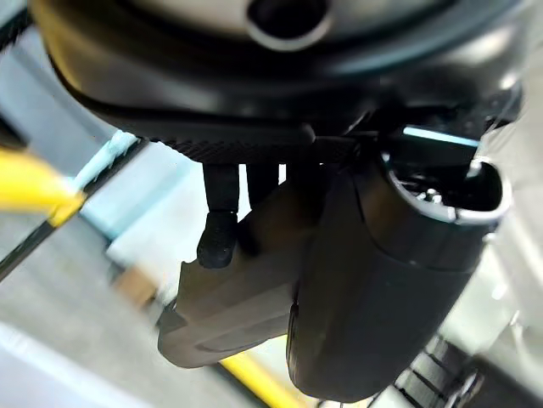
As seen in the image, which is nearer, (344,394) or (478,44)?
(478,44)

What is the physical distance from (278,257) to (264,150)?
4.0 centimetres

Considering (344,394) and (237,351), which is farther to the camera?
(237,351)

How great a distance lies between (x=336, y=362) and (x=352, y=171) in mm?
59

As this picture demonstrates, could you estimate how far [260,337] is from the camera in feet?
0.417

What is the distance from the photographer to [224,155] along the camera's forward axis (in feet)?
0.243

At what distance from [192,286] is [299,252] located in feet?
0.261

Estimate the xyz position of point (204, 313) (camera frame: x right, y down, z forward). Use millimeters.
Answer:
(-41, 50, 132)

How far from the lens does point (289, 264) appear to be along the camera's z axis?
91 mm

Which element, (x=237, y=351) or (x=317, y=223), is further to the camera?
(x=237, y=351)

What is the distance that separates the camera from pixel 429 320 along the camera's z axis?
0.210ft

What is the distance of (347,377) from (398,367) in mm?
17

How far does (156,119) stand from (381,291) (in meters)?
0.065

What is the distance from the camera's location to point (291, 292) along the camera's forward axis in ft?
0.317

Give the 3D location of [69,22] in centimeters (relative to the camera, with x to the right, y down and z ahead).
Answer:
(-3.7, -3.3, 4.3)

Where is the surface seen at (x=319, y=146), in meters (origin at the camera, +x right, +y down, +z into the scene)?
(0.009, -0.018, 0.066)

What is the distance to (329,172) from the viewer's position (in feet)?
0.272

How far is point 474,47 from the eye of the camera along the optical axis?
0.041m

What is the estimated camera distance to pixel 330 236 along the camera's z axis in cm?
6.7

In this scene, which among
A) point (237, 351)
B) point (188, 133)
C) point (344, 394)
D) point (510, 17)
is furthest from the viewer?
point (237, 351)

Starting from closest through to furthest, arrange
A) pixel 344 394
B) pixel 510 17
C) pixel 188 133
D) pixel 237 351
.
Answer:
pixel 510 17
pixel 188 133
pixel 344 394
pixel 237 351

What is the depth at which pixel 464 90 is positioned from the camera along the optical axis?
0.154ft

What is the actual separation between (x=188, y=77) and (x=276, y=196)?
0.051 meters
